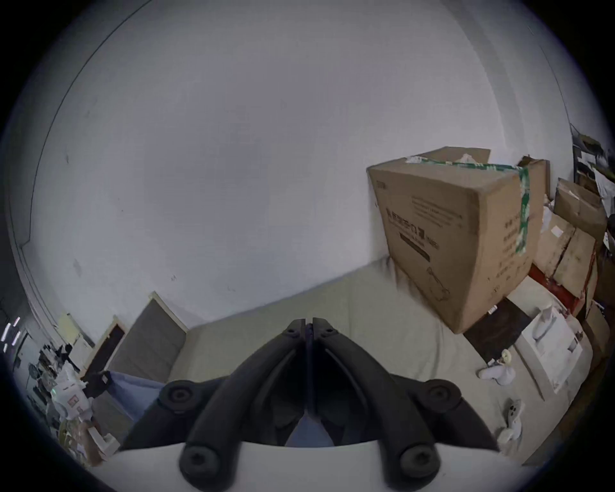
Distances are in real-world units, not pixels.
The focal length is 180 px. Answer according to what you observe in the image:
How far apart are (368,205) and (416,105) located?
61.5 cm

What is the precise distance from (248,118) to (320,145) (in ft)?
1.13

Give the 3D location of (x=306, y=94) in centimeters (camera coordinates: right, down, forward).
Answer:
(-0.3, -65.6, 61.1)

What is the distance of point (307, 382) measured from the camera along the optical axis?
0.269 feet

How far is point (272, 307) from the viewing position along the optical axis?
0.99 meters

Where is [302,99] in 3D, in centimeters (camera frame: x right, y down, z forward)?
(-2.0, -63.4, 62.1)

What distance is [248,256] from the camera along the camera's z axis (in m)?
0.91

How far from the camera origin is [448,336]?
1.483 ft

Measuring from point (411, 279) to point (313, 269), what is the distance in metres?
0.51

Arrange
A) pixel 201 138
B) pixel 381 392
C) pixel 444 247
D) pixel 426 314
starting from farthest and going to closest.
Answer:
pixel 201 138, pixel 426 314, pixel 444 247, pixel 381 392

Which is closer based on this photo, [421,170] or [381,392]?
[381,392]

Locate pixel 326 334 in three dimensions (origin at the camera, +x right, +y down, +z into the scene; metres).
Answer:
(0.010, 0.045, 0.087)

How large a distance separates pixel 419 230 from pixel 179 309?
57.65 inches

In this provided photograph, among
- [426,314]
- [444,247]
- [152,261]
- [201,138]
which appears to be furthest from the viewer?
[152,261]

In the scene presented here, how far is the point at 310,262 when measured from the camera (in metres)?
0.96

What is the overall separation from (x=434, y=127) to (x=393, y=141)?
0.29 m

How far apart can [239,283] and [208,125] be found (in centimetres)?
84.2

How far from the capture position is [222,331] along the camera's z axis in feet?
3.13

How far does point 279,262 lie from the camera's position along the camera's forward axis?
94.6 cm

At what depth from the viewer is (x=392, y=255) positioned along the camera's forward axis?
3.041ft

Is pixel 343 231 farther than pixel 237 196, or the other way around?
pixel 343 231

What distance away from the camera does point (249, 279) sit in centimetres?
97.3
